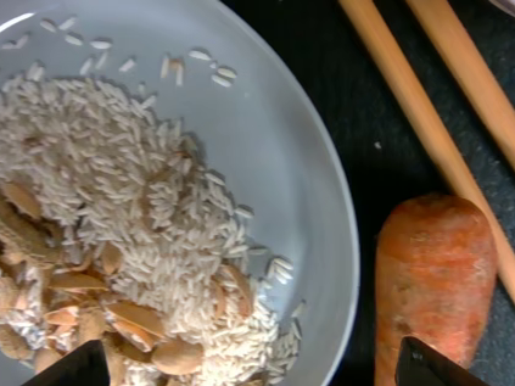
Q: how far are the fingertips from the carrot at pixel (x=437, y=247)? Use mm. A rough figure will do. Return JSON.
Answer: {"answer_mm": 54}
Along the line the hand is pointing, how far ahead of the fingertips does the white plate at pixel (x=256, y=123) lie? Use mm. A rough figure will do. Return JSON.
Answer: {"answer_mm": 57}
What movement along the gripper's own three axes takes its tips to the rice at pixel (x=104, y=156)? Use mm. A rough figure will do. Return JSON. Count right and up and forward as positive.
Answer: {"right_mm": -51, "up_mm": 33, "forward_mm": 59}
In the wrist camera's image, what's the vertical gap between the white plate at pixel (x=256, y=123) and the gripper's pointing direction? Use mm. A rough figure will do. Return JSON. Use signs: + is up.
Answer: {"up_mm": 44}
